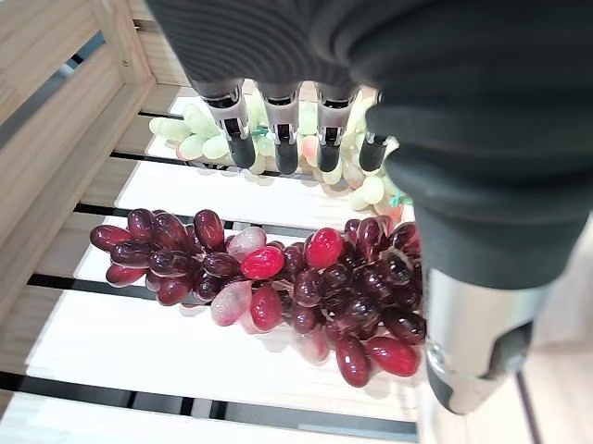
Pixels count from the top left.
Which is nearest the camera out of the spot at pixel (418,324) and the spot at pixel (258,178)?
The closer one is the spot at pixel (418,324).
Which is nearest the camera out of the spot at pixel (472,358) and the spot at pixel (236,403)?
The closer one is the spot at pixel (472,358).
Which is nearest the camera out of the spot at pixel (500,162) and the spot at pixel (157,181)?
The closer one is the spot at pixel (500,162).
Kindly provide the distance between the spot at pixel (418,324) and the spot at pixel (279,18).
Best guess: 19.4 cm.
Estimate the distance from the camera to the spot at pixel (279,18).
Roughly 6.0 cm from the viewpoint.
